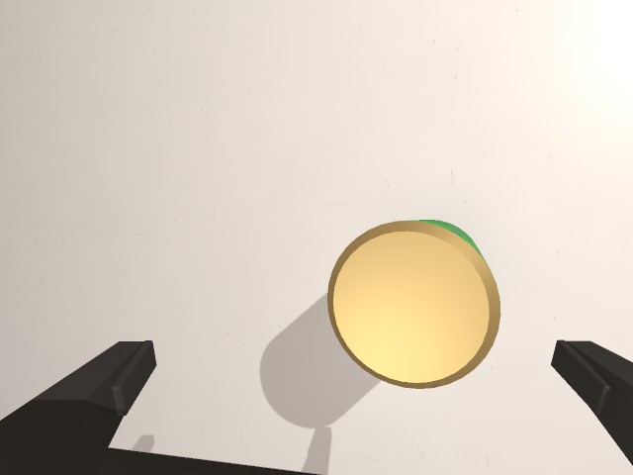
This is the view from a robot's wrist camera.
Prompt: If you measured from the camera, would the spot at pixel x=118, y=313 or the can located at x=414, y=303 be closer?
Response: I'd say the can located at x=414, y=303.

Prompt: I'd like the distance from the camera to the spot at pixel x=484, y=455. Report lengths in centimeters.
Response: Maybe 24.8 cm.

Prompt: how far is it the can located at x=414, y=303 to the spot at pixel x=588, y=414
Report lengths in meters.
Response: It's about 0.175 m.

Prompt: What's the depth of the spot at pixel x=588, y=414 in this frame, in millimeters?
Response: Somewhere near 226 mm.

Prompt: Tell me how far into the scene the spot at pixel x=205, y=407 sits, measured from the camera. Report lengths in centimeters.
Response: 33.0 cm, roughly.

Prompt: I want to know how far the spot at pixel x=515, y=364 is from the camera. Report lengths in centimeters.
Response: The spot at pixel x=515, y=364 sits about 23.9 cm away.

